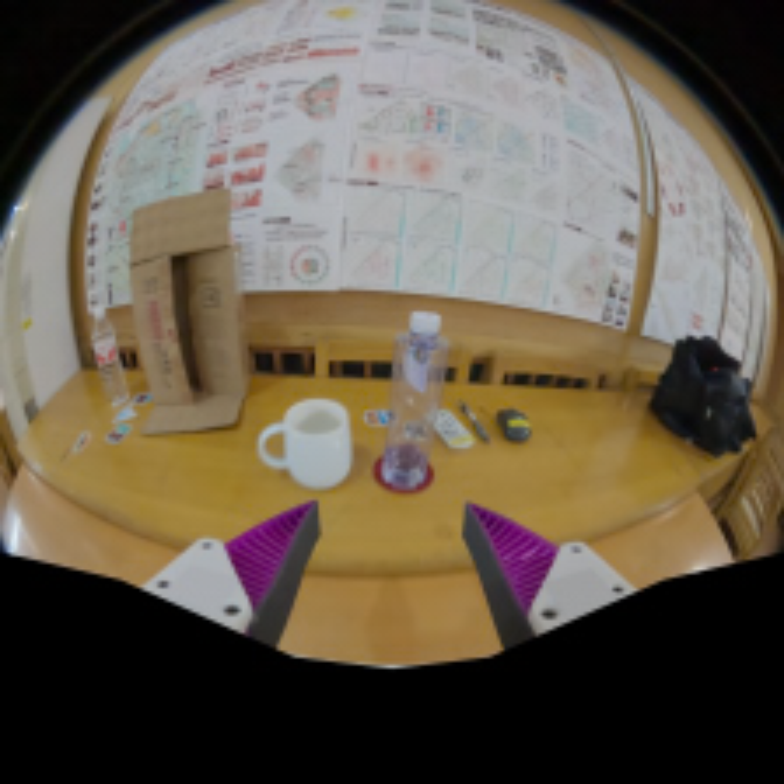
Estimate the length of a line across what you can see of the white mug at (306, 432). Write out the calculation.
Physical span: about 11.2 cm
Edges: (306, 400), (306, 484)
Span in pixels = 484 - 400 = 84 px
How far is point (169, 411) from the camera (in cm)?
48.9
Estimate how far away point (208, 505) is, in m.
0.332
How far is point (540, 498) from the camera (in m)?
0.404
